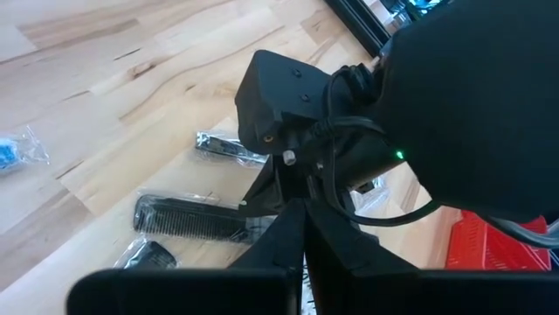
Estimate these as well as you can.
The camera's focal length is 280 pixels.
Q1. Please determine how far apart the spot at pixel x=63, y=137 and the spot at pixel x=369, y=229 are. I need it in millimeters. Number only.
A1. 316

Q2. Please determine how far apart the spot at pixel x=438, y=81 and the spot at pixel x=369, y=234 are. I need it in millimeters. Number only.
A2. 284

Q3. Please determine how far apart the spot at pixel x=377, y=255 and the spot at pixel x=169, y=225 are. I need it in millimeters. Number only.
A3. 199

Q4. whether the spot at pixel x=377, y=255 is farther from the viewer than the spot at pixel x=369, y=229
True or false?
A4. false

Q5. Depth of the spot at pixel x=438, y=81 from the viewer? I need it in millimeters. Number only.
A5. 77

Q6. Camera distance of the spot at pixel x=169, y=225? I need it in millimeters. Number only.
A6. 225

